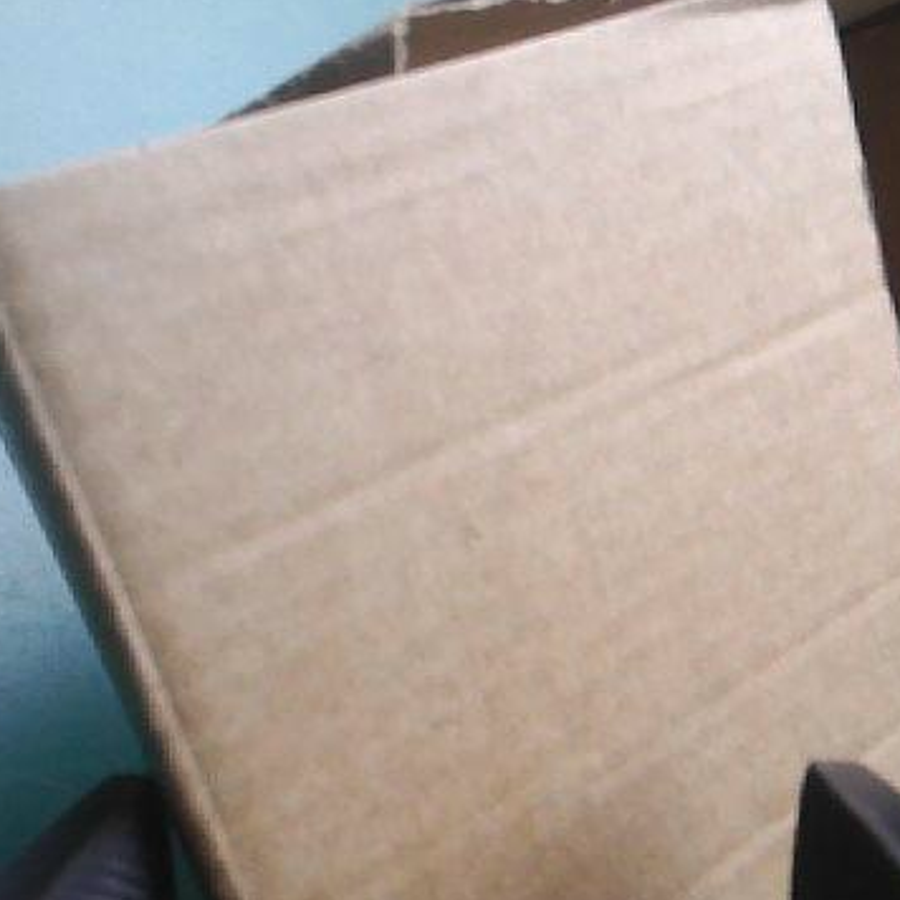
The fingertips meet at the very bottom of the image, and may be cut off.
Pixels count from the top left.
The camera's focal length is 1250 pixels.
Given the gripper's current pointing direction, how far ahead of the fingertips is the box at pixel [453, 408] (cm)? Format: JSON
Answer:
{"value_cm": 1.6}
